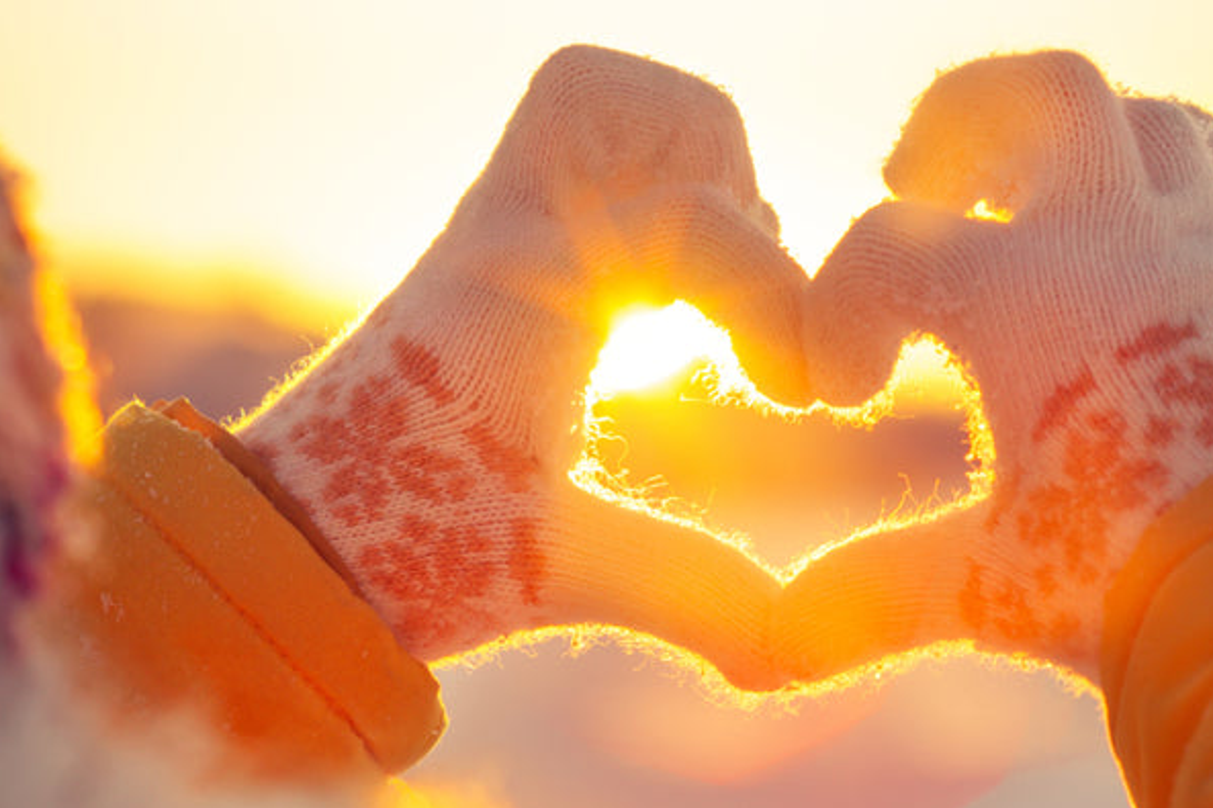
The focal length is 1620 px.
range to the knitted mitten located at [522, 361] = 16 inches
point [221, 655] depth value = 14 inches
d(the orange puffy jacket sleeve located at [228, 610], the knitted mitten located at [522, 361]) = 4 inches
